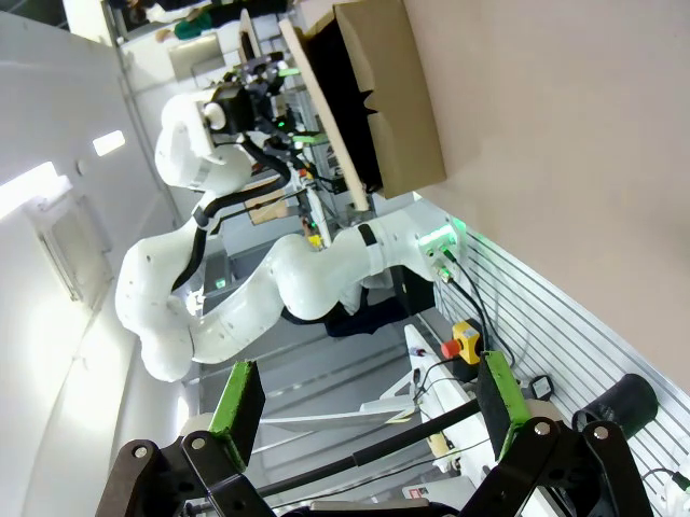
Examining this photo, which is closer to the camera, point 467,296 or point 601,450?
point 601,450

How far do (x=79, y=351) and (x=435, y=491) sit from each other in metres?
2.38

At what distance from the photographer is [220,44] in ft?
15.46

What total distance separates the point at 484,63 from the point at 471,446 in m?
0.85

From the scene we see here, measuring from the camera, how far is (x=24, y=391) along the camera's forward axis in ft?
5.01

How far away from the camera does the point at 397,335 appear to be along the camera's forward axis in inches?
169.68

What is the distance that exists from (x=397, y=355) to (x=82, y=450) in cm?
322.3

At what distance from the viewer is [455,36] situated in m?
0.33

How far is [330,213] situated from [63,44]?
3.27 metres

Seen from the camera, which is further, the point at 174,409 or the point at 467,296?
the point at 174,409

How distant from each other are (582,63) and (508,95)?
0.10m

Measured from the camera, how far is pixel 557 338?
0.58m

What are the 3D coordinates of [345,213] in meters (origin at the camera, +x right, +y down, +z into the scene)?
(0.009, -0.360, 2.666)

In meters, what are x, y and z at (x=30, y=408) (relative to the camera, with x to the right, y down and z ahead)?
(-1.682, 0.763, 1.525)

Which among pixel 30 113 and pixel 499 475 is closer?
pixel 499 475

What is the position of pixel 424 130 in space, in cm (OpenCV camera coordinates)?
(9.7, -16.5, 45.2)

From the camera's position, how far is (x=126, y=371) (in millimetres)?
2740

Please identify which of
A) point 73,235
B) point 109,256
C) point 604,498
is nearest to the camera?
point 604,498

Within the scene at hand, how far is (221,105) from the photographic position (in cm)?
52.3

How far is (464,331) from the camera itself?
872 mm

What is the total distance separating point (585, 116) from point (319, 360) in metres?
4.20

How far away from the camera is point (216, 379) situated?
3974 millimetres

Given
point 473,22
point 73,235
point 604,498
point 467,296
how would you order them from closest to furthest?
1. point 604,498
2. point 473,22
3. point 467,296
4. point 73,235
